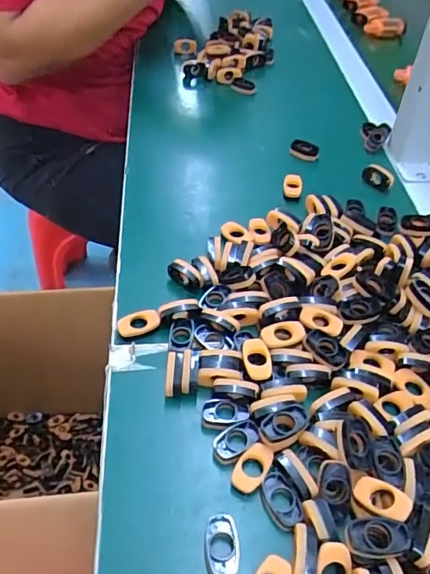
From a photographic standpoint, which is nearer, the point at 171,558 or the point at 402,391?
the point at 171,558

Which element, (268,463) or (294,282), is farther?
(294,282)

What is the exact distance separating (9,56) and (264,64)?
1.132ft

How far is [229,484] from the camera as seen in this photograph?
1.016 feet

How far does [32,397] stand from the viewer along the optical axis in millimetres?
1007

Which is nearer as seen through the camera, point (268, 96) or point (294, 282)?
point (294, 282)

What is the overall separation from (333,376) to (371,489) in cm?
8.4

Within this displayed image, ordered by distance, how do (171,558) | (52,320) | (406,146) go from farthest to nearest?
(52,320)
(406,146)
(171,558)

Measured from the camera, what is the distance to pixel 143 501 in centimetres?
29.8

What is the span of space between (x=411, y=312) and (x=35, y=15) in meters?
0.563

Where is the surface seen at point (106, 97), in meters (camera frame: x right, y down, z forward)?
(-0.168, -0.291, 0.780)

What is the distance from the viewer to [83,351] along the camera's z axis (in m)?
0.921

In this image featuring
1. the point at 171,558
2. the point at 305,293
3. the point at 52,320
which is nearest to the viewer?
the point at 171,558

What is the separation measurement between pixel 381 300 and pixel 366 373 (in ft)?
0.237

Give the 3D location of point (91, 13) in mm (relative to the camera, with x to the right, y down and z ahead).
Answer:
(-157, -347, 649)

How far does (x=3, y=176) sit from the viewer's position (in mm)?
856

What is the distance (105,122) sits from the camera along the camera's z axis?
0.803 m

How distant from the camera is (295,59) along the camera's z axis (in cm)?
77.1

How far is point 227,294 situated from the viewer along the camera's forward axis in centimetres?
40.7

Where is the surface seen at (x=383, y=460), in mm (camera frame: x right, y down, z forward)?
(107, 110, 310)

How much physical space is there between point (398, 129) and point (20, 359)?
2.415ft

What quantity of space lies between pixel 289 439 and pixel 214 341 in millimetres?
99

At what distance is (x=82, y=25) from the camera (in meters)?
0.649
